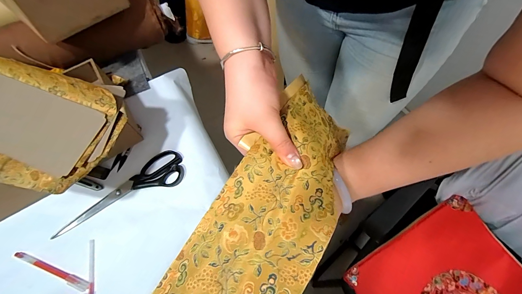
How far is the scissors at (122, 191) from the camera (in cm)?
46.4
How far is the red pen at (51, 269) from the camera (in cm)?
40.9
